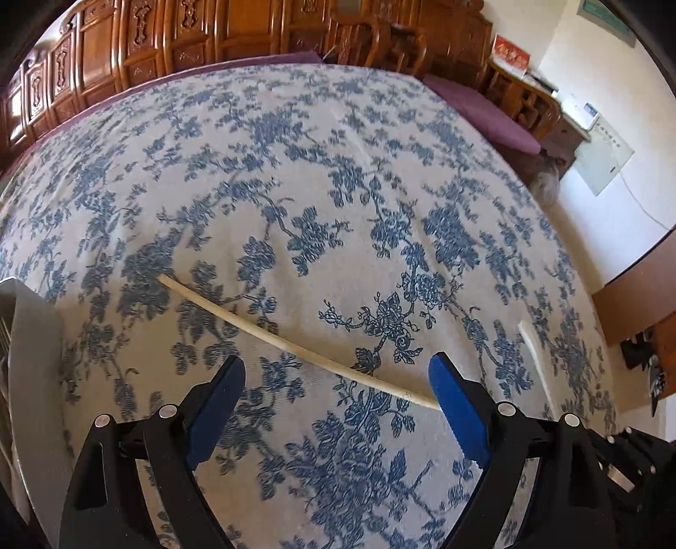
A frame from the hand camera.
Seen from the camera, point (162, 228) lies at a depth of 15.8 cm.
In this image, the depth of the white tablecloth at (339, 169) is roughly 21.0 cm.
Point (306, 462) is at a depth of 11.0 cm.
